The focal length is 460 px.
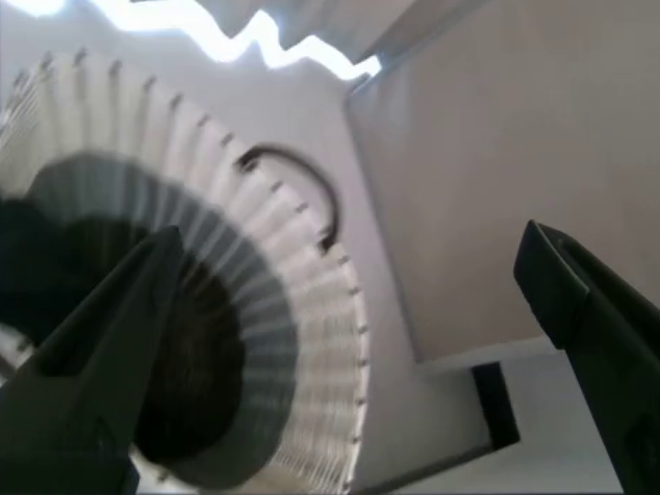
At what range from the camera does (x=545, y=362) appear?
1.112 metres

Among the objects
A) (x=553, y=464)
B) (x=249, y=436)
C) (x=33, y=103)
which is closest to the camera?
(x=33, y=103)

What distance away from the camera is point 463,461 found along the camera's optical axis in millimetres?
1187

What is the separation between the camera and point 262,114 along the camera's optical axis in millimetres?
1117

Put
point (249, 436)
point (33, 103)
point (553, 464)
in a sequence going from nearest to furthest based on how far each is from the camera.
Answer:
point (33, 103) → point (249, 436) → point (553, 464)

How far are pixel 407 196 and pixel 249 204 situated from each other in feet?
2.310

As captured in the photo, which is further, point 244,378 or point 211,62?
point 211,62

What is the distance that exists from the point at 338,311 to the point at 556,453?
0.860 metres

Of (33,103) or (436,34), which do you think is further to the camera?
(436,34)

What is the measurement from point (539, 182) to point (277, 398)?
27.54 inches

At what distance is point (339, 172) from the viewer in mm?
1224

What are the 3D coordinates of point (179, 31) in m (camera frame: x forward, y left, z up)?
(1.021, 0.342, 0.492)

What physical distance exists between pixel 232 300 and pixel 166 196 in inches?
7.91

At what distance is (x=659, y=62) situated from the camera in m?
0.812

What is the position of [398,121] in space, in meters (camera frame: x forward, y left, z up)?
(1.207, -0.181, 0.333)

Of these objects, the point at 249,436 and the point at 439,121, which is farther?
the point at 439,121

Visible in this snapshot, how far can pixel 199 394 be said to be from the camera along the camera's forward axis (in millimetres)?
771

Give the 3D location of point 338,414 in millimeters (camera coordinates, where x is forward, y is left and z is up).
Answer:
(529, -10, -193)

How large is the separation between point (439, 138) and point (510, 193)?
0.226 meters

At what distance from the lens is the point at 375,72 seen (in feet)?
4.097

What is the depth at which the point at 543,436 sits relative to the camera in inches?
44.05

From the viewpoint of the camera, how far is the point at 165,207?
0.642m

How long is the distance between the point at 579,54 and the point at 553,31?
7.4cm
